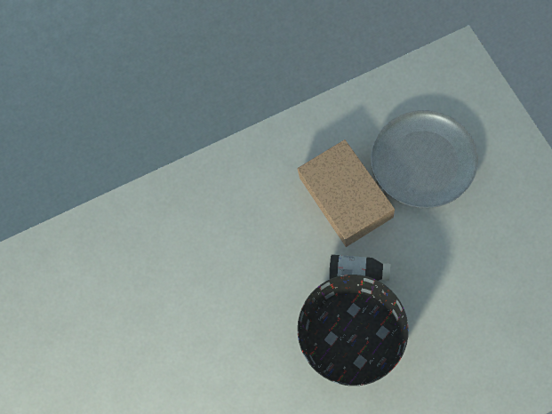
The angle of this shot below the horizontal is 70°.
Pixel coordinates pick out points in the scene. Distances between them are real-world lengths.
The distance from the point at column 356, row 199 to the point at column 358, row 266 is 124 mm.
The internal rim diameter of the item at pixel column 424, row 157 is 198 mm.
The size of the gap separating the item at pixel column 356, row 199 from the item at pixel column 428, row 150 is 10 mm.
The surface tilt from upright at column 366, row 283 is 4°.
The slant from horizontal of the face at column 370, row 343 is 0°.
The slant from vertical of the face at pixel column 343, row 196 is 90°.
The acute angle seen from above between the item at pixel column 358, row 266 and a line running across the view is 7°.
